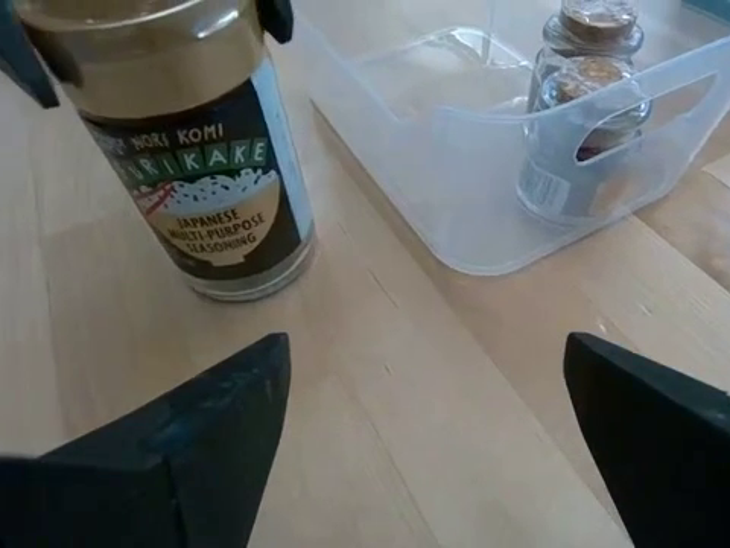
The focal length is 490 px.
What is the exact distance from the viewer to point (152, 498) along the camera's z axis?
0.181 feet

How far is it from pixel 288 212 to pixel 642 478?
0.452 ft

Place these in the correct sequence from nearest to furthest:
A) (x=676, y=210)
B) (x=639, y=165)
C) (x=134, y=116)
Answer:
(x=134, y=116)
(x=639, y=165)
(x=676, y=210)

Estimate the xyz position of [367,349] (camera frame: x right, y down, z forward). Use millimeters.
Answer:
(1, 28, 186)

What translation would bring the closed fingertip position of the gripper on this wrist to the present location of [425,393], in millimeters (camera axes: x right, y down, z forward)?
(5, 23, 63)

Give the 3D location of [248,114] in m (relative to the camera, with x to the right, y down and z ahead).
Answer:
(-0.034, -0.046, 0.146)

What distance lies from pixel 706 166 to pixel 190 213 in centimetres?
22.6

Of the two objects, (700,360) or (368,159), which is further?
(368,159)

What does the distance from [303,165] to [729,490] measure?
8.87 inches

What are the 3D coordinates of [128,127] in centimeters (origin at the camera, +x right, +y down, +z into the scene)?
(-6.3, -3.9, 13.6)

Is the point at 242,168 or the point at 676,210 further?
the point at 676,210

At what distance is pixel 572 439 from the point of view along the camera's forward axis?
0.16 meters

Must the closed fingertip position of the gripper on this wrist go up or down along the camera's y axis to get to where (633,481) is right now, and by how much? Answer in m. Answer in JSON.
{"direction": "down", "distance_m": 0.018}

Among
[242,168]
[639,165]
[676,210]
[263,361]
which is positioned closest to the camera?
[263,361]

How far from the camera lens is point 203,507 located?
2.64 inches

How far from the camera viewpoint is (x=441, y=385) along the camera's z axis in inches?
6.81

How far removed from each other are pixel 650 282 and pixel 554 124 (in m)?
0.09

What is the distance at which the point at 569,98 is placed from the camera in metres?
0.17

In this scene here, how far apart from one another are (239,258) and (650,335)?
0.15 metres

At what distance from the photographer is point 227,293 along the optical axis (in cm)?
19.9

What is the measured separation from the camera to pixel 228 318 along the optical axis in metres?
0.20

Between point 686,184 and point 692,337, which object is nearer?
point 692,337

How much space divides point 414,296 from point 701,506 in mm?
134

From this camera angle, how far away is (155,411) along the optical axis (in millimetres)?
70

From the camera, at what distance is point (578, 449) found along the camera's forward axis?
0.504ft

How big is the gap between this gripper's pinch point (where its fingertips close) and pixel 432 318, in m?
0.08

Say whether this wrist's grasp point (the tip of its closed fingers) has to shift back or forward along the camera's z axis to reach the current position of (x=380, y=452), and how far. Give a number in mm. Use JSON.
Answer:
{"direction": "forward", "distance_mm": 53}
